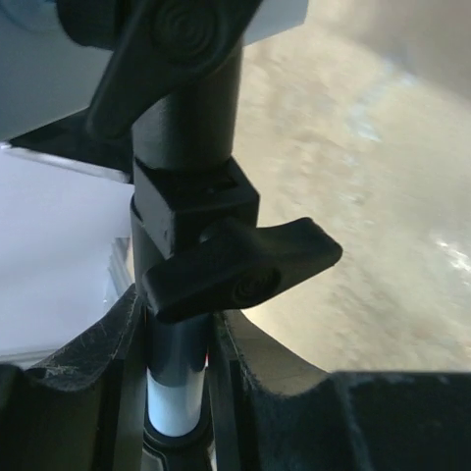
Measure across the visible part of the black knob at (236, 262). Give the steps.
Physical span ≈ 1.8 cm
Opposite edges: (217, 223), (257, 303)
Apparent span = √((257 − 217)² + (303 − 223)²) = 89 px
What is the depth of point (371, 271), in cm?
25.8
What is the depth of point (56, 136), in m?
0.452
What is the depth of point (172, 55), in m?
0.068
